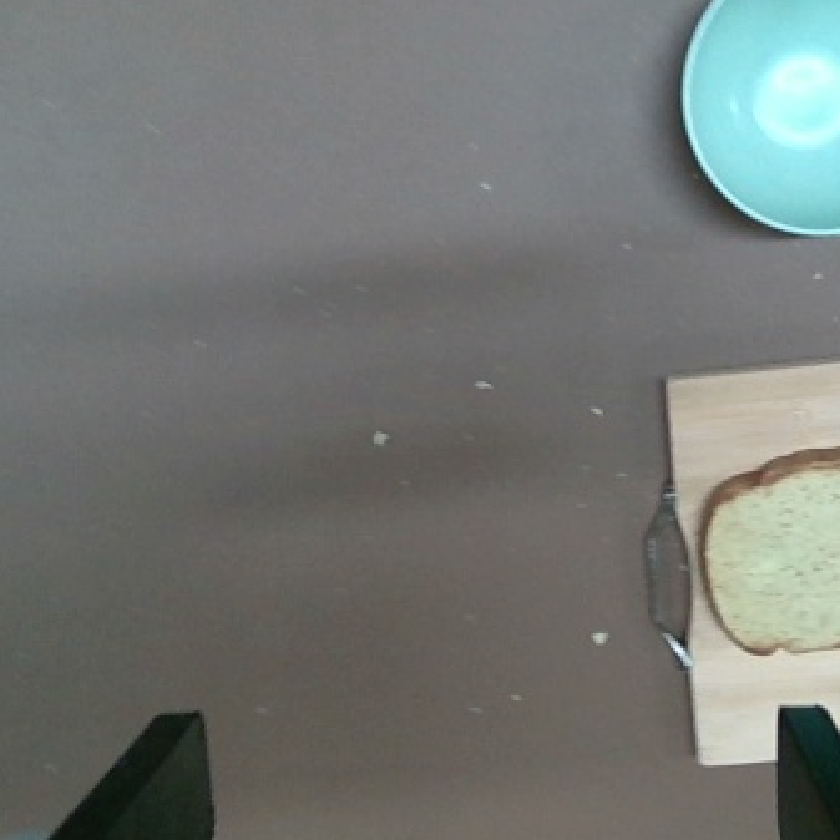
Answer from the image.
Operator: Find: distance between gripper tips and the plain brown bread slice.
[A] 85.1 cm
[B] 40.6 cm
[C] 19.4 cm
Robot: [B]
